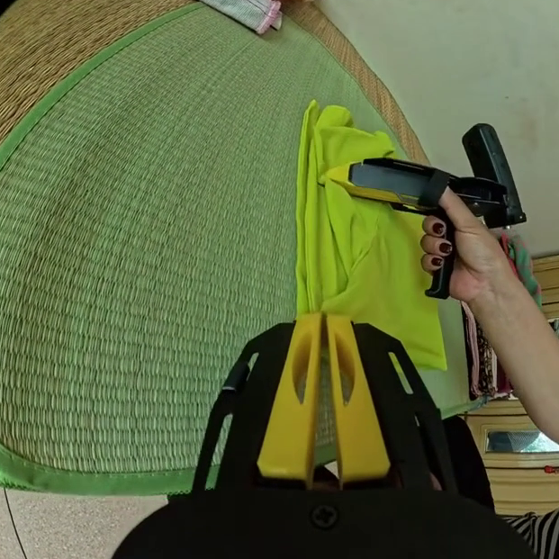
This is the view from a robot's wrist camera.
Prompt: I want to know how far the spot at column 529, row 246 is from the camera.
(a) 1288 millimeters (b) 2491 millimeters
Response: (a)

Prompt: what is distance of the spot at column 213, row 253 to the camera
(a) 127 millimeters (b) 195 millimeters
Response: (b)

Prompt: In the actual world, the spot at column 232, row 293 is how far from the spot at column 116, row 213?
(a) 48 millimeters (b) 102 millimeters
Response: (b)

